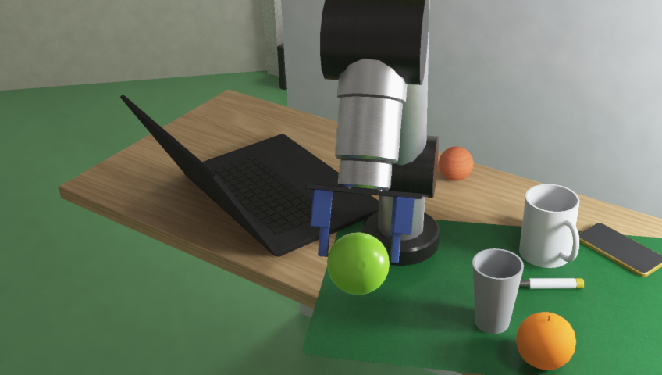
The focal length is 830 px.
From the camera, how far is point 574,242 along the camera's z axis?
52.04 inches

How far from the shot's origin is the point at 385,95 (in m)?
0.905

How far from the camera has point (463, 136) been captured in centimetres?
195.9

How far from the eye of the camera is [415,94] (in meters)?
1.231

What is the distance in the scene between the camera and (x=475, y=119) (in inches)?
75.45

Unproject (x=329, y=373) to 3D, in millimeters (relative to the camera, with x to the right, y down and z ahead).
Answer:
(-3, 539, 2410)

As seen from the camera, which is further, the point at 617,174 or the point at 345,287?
the point at 617,174

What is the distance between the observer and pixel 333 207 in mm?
1534

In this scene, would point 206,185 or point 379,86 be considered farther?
point 206,185

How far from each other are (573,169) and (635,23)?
363mm

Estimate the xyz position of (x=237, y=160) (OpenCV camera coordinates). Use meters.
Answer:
(-0.189, -0.055, 1.687)

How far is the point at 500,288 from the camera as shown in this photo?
1196mm

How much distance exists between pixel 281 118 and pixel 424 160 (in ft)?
2.030

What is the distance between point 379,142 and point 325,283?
0.510 metres

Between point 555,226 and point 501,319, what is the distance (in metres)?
0.201

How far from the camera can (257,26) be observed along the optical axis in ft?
13.381

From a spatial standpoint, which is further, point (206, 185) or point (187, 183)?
point (187, 183)

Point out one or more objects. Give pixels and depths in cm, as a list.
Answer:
- ball [456, 163]: 158.0 cm
- cup [495, 291]: 120.0 cm
